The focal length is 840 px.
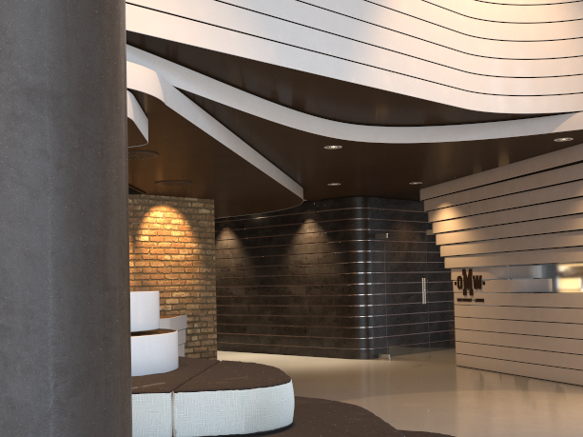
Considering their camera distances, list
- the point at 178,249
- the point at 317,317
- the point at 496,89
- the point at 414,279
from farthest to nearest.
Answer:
the point at 317,317 > the point at 414,279 > the point at 178,249 > the point at 496,89

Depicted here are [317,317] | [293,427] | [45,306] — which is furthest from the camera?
[317,317]

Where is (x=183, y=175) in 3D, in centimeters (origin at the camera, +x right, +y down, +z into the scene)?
(-123, -48, 954)

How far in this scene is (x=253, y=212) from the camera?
1467 centimetres

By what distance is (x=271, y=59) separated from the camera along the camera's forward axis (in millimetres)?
6187

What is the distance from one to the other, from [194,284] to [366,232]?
3417mm

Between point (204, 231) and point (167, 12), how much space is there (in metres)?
6.74

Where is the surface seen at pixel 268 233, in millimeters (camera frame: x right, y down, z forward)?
(-419, 282, 15320)

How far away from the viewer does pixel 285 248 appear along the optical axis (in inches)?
590

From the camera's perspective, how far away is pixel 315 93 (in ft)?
23.7

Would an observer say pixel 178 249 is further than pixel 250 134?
Yes

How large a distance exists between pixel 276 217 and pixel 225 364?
449 inches

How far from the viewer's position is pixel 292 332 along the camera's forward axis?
48.6 ft

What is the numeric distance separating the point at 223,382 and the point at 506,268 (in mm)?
8848

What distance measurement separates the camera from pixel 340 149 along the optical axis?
30.0 feet

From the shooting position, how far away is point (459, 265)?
12.3 m

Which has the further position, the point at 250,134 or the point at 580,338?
the point at 580,338

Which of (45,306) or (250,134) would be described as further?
(250,134)

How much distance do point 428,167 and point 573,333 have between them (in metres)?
2.68

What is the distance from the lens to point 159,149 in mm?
7716

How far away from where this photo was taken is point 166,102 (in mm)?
5816

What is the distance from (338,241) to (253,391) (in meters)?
11.2

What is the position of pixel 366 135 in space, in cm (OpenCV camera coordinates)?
(77, -84, 864)
